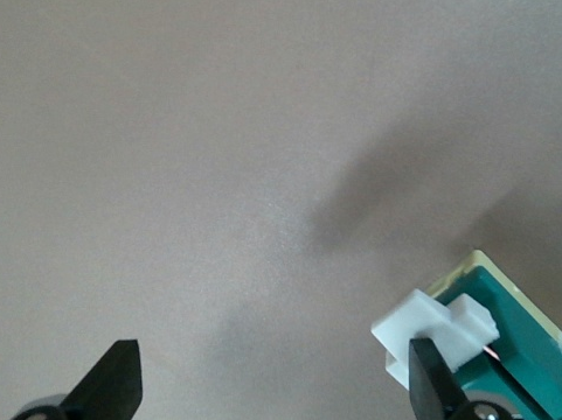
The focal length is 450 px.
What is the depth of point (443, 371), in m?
0.12
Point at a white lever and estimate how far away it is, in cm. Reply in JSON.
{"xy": [432, 330], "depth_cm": 14.7}
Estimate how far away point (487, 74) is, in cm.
16.8
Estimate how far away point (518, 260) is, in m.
0.18
